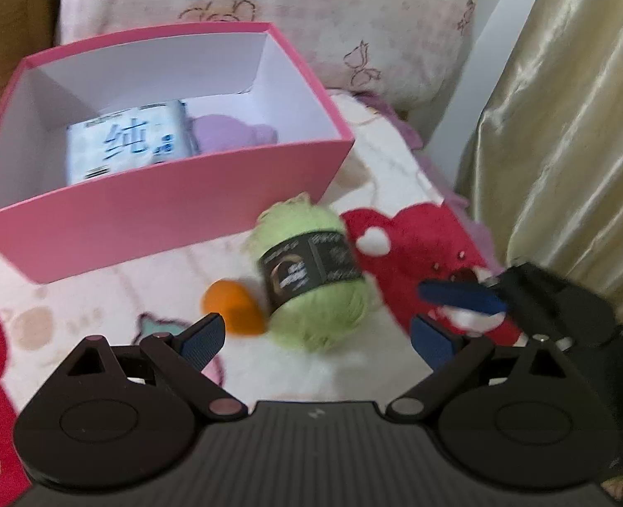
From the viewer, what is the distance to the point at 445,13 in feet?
1.119

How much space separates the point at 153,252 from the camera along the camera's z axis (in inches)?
9.29

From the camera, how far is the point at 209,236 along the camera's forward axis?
0.836 feet

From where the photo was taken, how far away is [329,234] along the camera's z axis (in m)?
0.221

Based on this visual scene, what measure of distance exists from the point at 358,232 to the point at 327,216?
8.6cm

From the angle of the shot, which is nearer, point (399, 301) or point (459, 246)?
point (399, 301)

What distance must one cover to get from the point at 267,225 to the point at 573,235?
0.632 metres

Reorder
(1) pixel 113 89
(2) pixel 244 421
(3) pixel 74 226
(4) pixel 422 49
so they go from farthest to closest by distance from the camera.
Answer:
1. (4) pixel 422 49
2. (1) pixel 113 89
3. (3) pixel 74 226
4. (2) pixel 244 421

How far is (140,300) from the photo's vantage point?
21.9 centimetres

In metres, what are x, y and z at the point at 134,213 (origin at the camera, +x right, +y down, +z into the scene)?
(-0.117, -0.025, 0.180)

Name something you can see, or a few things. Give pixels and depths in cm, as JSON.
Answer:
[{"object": "orange egg-shaped sponge", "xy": [233, 306], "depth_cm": 21.1}, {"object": "blue-white wipes pack", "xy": [125, 143], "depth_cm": 21.7}, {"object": "green yarn ball", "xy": [311, 279], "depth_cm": 20.3}, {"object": "gold curtain", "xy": [569, 133], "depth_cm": 42.7}, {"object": "pink box", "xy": [166, 220], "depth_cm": 20.5}]

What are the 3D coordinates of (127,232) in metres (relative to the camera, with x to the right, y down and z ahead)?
(-0.132, -0.014, 0.194)

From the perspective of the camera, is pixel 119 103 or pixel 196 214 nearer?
pixel 196 214

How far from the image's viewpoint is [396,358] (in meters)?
0.256

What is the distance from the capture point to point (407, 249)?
31.4 centimetres

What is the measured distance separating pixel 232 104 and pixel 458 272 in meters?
0.333

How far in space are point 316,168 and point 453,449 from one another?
20.9cm

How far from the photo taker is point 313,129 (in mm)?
262
